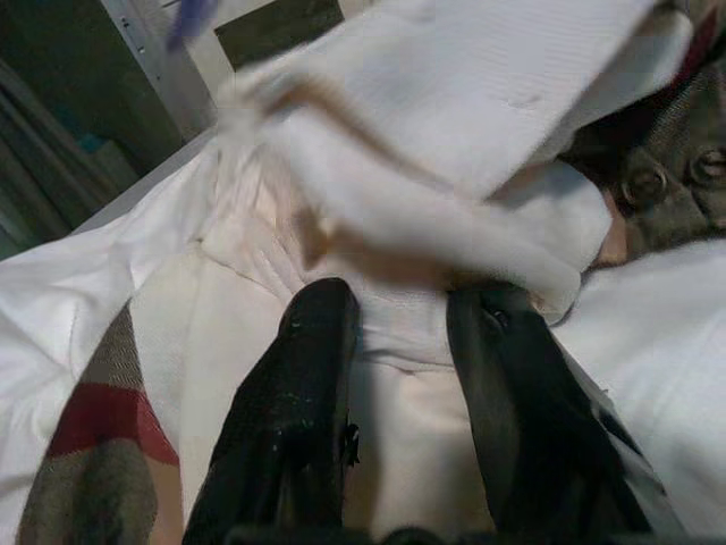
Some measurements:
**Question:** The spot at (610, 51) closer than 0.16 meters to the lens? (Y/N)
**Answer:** Y

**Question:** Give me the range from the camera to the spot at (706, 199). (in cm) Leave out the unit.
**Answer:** 10.6

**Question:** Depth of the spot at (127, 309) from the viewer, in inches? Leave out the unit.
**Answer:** 5.4

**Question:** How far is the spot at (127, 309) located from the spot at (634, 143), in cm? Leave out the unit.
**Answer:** 14.5

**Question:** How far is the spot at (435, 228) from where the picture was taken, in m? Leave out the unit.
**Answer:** 0.084

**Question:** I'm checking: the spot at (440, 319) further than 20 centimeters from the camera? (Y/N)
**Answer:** N

